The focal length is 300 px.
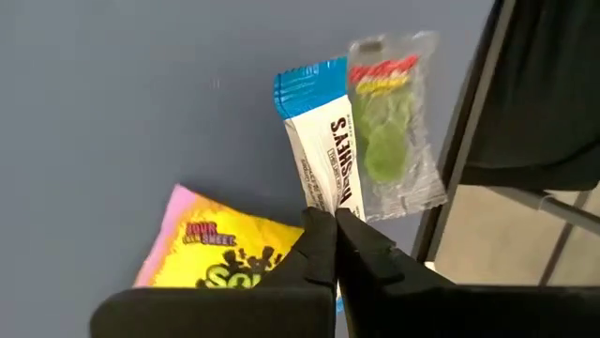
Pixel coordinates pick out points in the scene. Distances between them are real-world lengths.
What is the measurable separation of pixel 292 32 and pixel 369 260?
0.262 ft

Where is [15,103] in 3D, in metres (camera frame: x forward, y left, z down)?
(0.089, 0.085, -0.020)

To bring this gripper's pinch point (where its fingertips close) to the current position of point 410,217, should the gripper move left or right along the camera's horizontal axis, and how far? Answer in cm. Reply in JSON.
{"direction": "right", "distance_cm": 4.0}

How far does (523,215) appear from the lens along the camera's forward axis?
118.0 cm

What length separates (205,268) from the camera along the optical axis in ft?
0.362

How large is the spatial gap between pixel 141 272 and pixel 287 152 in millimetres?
69

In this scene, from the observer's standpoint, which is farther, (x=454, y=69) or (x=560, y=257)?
(x=560, y=257)

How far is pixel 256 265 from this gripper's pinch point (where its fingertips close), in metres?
0.032

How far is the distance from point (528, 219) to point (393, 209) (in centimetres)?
137.7

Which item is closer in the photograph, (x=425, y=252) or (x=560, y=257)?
(x=425, y=252)

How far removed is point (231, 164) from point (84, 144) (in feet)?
0.154

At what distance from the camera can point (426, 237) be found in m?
0.148

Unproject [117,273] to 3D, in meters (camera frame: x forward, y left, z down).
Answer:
(0.112, 0.069, 0.038)

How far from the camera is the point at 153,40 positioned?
0.094 m

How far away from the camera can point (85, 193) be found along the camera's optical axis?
10.1 centimetres

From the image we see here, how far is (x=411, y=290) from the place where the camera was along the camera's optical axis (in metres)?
0.055

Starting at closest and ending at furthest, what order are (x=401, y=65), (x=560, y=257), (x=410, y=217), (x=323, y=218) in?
(x=323, y=218) → (x=401, y=65) → (x=410, y=217) → (x=560, y=257)

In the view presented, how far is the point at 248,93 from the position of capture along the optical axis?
4.20 inches

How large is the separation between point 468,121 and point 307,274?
0.115 m

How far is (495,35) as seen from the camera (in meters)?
0.130

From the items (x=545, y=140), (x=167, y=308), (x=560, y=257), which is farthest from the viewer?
(x=560, y=257)

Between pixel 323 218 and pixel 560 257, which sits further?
pixel 560 257

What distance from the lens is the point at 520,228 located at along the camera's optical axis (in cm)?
119.9

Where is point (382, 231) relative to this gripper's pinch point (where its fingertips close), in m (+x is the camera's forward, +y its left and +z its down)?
(0.031, -0.027, 0.008)

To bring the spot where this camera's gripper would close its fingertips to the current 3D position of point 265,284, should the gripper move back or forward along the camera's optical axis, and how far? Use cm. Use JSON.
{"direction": "back", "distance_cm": 5.2}

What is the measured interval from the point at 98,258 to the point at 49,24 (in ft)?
0.251

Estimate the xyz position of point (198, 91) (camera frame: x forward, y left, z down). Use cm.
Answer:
(10.2, 3.5, -2.7)
